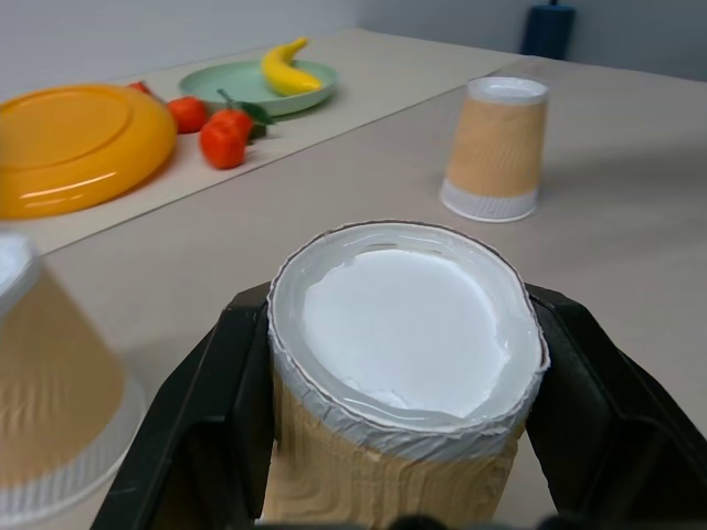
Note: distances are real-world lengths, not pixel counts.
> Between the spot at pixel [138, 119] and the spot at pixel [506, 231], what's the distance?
about 32.1 cm
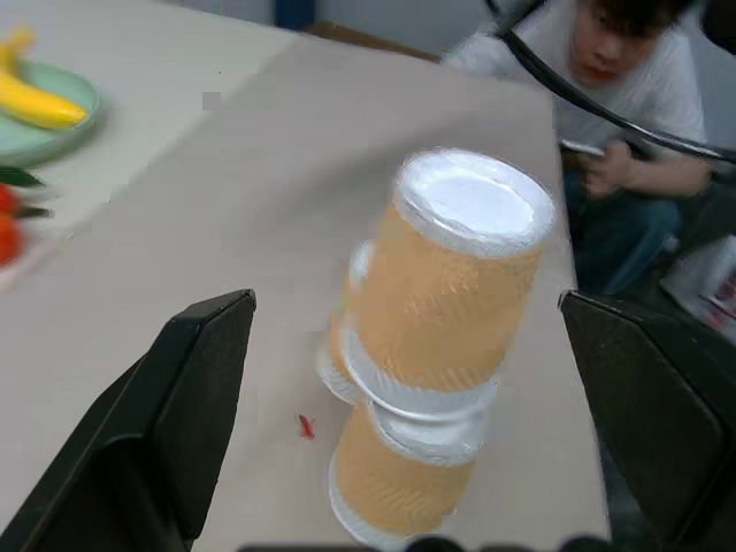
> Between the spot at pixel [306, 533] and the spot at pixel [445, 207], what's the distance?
about 17.4 cm
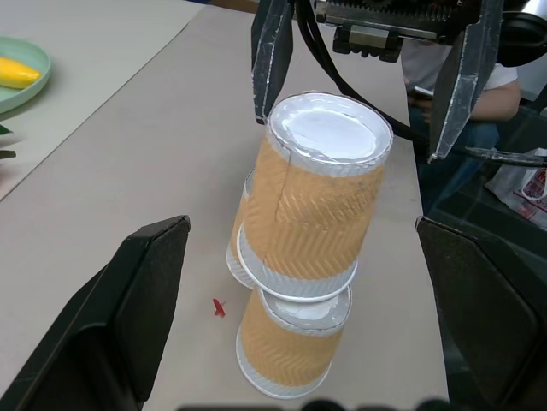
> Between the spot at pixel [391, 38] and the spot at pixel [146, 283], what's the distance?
about 15.6 cm
